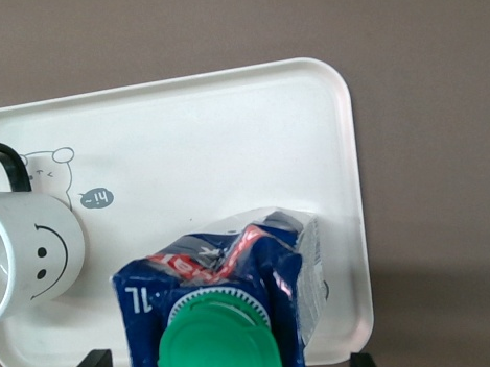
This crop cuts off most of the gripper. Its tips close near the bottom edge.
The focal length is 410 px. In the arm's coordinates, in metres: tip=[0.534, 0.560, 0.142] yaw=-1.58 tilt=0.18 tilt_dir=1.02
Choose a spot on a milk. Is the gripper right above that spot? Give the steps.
Milk: pixel (223, 351)
Spot straight below the gripper: (235, 363)
Error right in the picture ≈ 0.009 m (measured parallel to the ground, though from here the point appears left of the landing spot)
Error up in the picture ≈ 0.025 m
Picture right, in the arm's axes = (cos(yaw), sin(yaw)) = (cos(-1.58), sin(-1.58)) = (-0.009, -1.000)
Picture up, in the arm's axes = (-sin(yaw), cos(yaw)) = (1.000, -0.009)
Move = error right × picture right + error up × picture up = 0.009 × (-0.009, -1.000) + 0.025 × (1.000, -0.009) = (0.025, -0.009) m
Goal = tip + move = (0.534, 0.560) + (0.025, -0.009) = (0.559, 0.551) m
Length of the move = √(0.025² + (-0.009)²) = 0.027 m
Lined up (within 0.02 m)? 0.027 ≥ 0.02, so no
